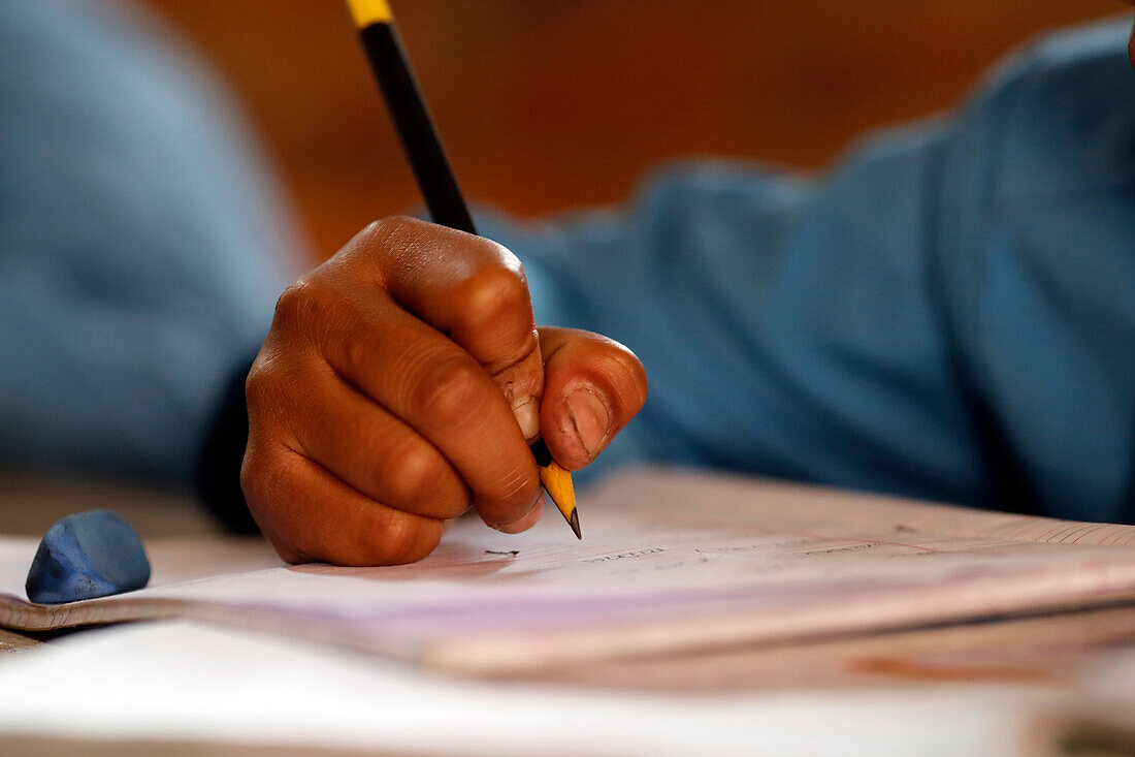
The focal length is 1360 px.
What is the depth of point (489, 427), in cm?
24.2
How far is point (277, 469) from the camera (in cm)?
26.3
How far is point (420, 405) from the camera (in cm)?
24.1
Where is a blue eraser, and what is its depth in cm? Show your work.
Location: (88, 560)
Edge pixels: (27, 577), (140, 543)
Apparent size = sqrt((140 - 27)^2 + (577 - 543)^2) = 118 px
Physical size: about 2.2 cm
Distance = focal length * physical size / apparent size = 1360 * 2.2 / 118 = 25.4 cm
